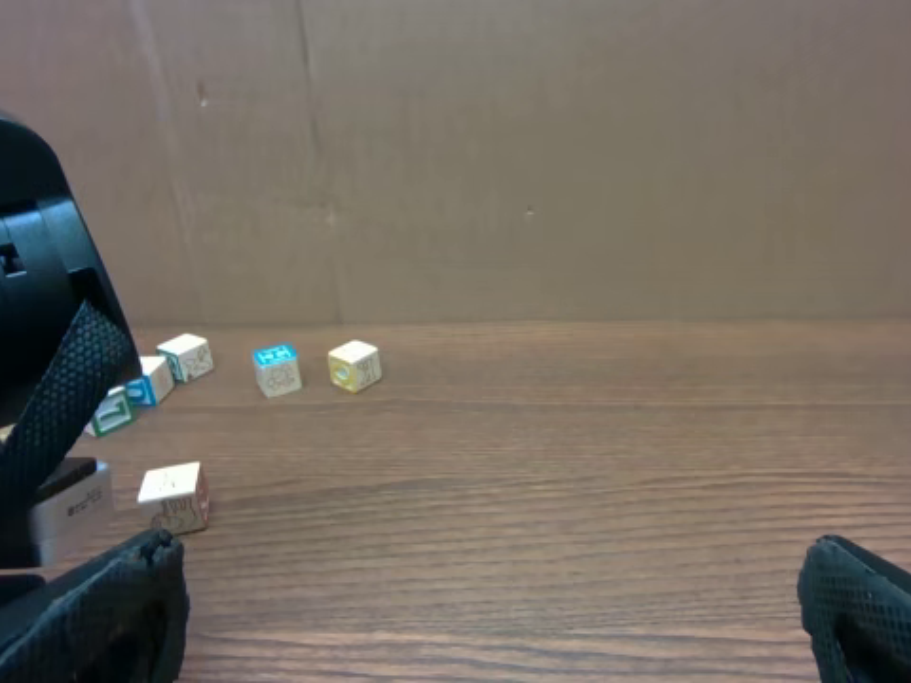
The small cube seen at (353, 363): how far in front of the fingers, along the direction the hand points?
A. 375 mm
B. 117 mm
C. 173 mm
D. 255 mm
A.
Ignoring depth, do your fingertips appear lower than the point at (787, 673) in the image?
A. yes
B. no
B.
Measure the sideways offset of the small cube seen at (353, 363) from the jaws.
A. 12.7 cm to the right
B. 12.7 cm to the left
B.
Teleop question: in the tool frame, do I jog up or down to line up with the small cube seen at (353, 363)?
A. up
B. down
B.
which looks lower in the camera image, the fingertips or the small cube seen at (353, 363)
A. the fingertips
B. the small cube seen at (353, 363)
A.
